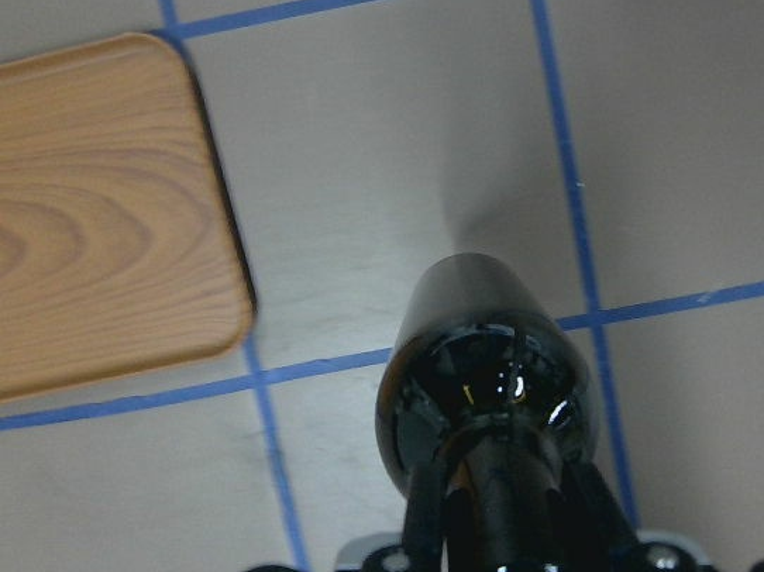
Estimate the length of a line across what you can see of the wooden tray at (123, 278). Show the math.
Physical size ≈ 22.3 cm
Opposite edges: (62, 51), (131, 372)
Size in the image = √((131 - 62)² + (372 - 51)²) = 328 px
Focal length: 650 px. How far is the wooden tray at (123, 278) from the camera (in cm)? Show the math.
Depth = focal length × physical size / size in the image = 650 × 22.3 / 328 = 44.2 cm
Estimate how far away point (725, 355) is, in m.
0.453
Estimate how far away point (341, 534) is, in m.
0.474
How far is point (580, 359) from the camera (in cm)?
20.8
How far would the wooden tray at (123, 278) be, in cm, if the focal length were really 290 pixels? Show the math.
Depth = focal length × physical size / size in the image = 290 × 22.3 / 328 = 19.7 cm
